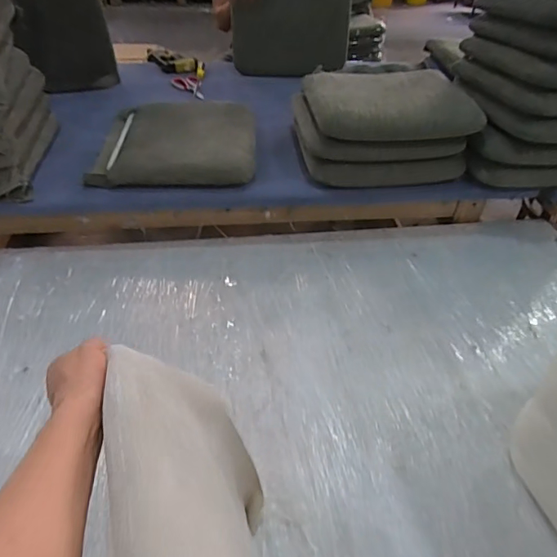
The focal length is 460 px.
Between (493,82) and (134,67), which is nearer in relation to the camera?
(493,82)

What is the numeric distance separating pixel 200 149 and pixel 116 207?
27.6 cm

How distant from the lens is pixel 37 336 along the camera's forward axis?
3.413 feet

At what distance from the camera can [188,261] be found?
1.226 m

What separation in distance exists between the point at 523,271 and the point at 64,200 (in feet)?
3.945

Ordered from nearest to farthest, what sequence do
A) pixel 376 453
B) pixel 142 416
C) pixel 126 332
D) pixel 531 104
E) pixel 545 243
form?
pixel 142 416
pixel 376 453
pixel 126 332
pixel 531 104
pixel 545 243

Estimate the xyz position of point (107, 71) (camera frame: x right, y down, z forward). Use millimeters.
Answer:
(-610, -738, 1652)

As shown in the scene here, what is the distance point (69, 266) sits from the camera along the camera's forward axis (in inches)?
47.71

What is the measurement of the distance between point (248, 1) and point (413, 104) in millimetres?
829

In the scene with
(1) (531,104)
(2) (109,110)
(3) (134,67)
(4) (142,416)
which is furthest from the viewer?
(3) (134,67)

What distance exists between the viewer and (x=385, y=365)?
3.310 feet

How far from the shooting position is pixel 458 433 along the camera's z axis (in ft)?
2.958

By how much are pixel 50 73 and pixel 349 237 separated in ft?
3.653

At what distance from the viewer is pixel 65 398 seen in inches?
17.79

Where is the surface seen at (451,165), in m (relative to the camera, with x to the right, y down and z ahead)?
(0.473, -0.310, 1.269)

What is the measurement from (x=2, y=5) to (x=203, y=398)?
1078 millimetres

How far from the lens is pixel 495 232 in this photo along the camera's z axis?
1.380m

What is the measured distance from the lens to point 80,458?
16.39 inches

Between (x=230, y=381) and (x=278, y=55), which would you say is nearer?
(x=230, y=381)

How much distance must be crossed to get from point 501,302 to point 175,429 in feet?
3.011

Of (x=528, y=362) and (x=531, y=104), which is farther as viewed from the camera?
(x=531, y=104)

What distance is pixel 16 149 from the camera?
3.697 feet

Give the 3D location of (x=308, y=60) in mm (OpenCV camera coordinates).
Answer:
(111, -813, 1724)
